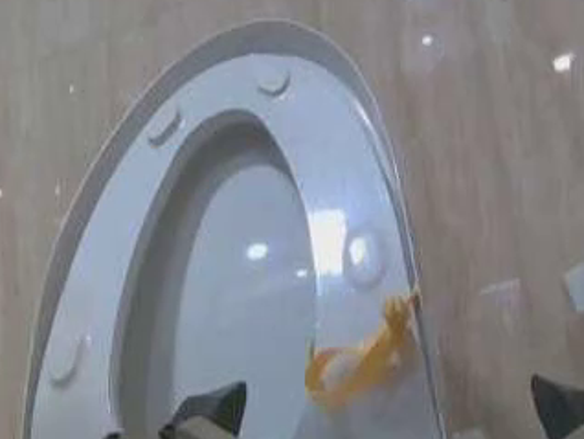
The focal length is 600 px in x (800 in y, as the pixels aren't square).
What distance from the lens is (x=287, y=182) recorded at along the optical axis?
1.913 feet

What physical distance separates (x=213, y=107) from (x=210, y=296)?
143mm

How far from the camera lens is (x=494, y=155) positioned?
0.79m

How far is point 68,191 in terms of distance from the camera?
3.302 feet

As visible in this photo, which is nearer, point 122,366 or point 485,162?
point 122,366

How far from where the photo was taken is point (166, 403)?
584 mm

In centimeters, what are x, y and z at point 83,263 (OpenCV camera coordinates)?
(-19.9, 3.2, 61.3)

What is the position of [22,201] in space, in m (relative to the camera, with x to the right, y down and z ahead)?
(-0.428, -0.023, 1.029)

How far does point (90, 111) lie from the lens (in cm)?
101.5

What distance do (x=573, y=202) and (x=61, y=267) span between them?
0.61m

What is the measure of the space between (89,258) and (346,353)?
0.29 m

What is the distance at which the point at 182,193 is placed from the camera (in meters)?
0.62

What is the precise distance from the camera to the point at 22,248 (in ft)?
3.32

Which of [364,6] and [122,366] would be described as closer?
[122,366]

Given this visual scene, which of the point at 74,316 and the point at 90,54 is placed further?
the point at 90,54

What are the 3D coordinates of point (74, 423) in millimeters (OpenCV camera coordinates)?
(-184, 132, 543)

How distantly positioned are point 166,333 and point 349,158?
225 millimetres

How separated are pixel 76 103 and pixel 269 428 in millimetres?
661

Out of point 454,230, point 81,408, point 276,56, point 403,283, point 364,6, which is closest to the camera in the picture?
point 403,283

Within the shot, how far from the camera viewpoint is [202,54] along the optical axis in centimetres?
67.7

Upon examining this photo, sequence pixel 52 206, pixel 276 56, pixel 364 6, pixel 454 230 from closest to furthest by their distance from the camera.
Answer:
pixel 276 56 < pixel 454 230 < pixel 364 6 < pixel 52 206

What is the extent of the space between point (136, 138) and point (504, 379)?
1.598 feet

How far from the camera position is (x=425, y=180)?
81.1 cm
